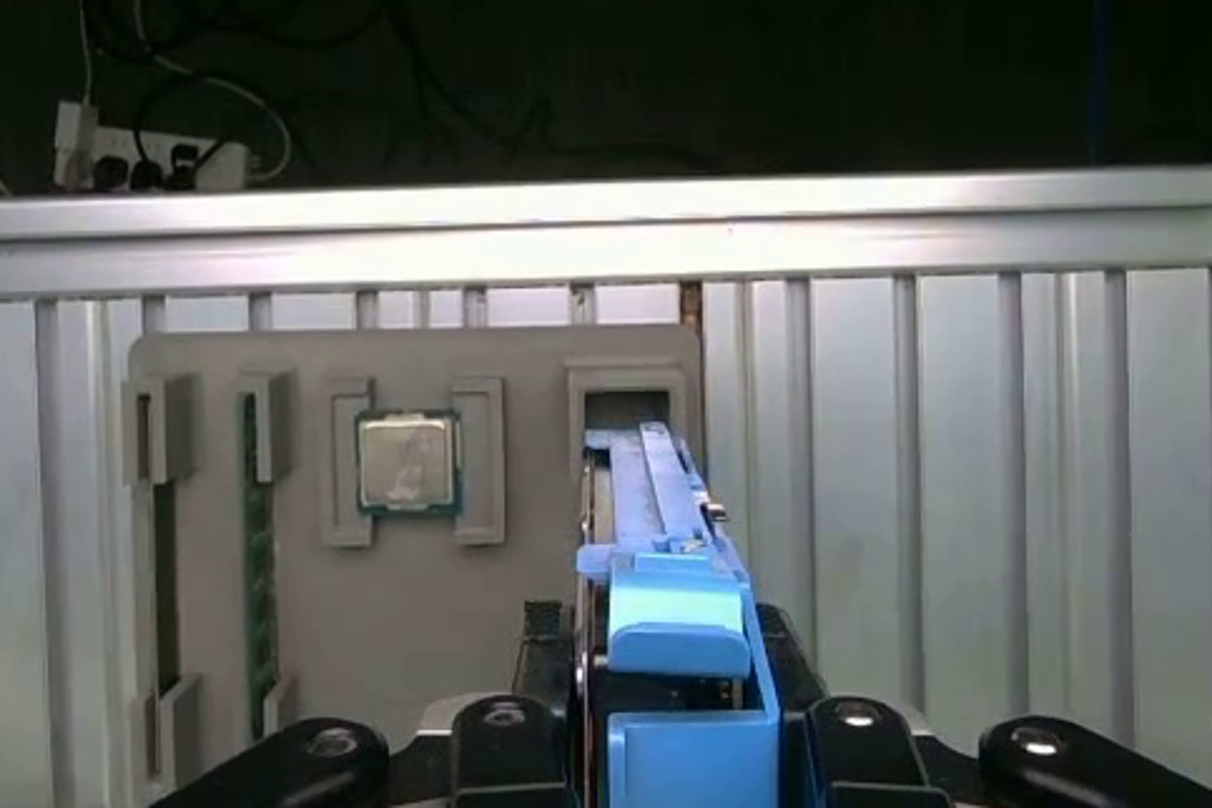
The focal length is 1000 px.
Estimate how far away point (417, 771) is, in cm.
10.2
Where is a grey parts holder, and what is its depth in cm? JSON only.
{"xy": [289, 603], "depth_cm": 35.8}
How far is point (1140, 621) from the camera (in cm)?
37.1
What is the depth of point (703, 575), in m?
0.137
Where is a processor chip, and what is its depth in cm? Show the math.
Pixel: (407, 450)
Edge pixels: (407, 412), (407, 513)
Span in pixels = 513 - 412 = 101 px
Actual span ≈ 3.5 cm
Depth = focal length * actual span / span in pixels = 1000 * 3.5 / 101 = 34.7 cm
